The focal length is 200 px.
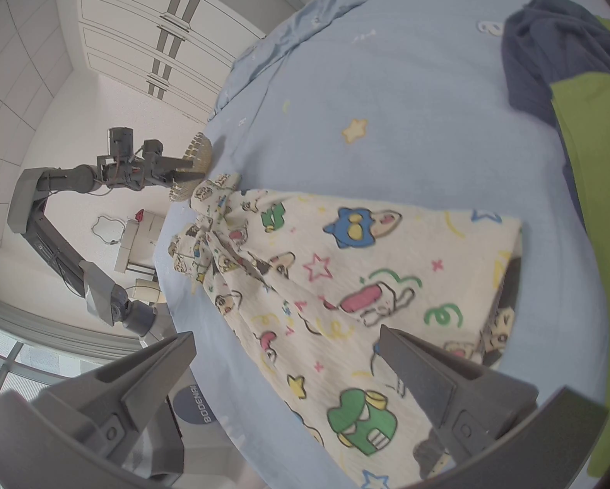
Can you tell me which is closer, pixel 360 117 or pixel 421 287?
pixel 421 287

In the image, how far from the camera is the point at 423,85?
0.519 feet

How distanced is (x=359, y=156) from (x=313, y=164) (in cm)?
6.5

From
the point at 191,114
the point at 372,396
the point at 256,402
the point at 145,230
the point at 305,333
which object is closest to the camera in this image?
the point at 372,396

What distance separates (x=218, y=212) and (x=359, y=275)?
0.952ft

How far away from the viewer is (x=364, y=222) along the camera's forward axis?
148mm

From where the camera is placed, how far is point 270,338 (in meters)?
0.181

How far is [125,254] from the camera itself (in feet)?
7.640

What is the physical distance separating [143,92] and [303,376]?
110.29 inches

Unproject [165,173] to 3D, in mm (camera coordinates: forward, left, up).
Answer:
(347, 293, 150)

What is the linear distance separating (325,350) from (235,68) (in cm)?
125.4

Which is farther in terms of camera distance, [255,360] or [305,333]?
[255,360]

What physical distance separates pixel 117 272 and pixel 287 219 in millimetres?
3653

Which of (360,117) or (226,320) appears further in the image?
(226,320)

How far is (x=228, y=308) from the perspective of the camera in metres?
0.255

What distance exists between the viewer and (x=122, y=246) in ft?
7.456

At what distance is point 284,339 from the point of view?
178 millimetres

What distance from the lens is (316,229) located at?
0.594ft

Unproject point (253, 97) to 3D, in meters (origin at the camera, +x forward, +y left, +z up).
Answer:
(0.537, 0.157, 0.471)

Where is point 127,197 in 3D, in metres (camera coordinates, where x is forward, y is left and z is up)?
(2.295, 2.683, 0.699)

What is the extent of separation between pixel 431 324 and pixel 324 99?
31.9cm

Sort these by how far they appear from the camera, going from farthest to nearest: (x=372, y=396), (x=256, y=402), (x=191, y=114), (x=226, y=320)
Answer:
(x=191, y=114) > (x=226, y=320) > (x=256, y=402) > (x=372, y=396)

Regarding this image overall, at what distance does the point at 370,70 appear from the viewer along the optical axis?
215mm
